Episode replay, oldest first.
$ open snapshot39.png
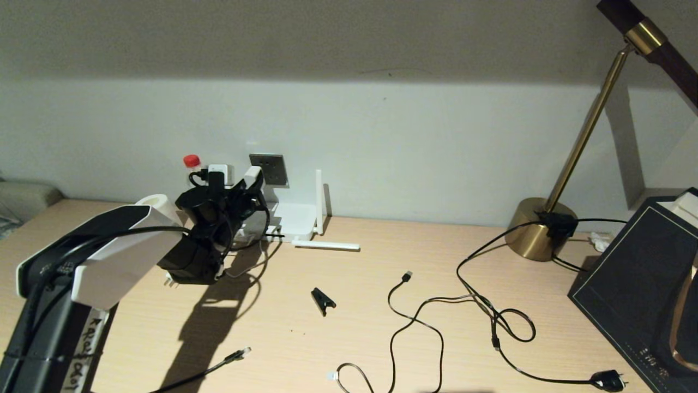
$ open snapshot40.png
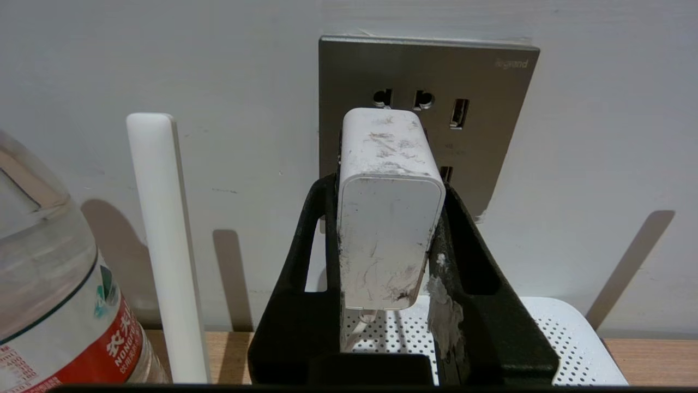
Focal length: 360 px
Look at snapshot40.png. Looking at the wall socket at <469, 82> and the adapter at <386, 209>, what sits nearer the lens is the adapter.
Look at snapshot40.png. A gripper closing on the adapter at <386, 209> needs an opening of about 1.2 inches.
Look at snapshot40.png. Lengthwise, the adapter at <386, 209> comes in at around 2.8 inches.
